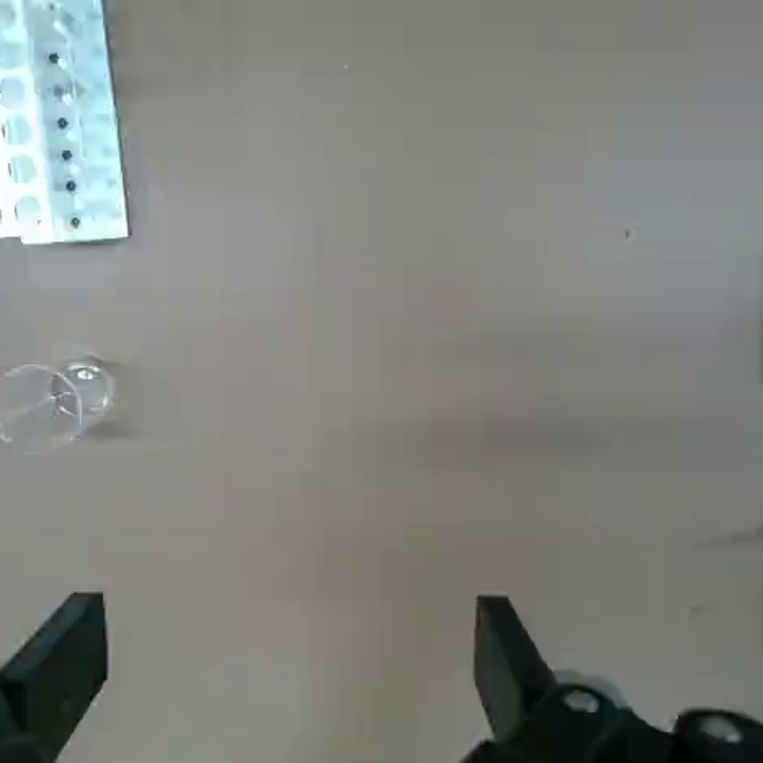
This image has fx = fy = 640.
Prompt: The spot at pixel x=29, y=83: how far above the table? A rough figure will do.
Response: 0.09 m

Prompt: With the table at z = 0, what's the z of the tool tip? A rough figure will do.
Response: 0.47 m

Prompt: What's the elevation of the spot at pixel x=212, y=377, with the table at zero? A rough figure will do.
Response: 0.00 m

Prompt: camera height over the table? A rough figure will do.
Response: 0.61 m

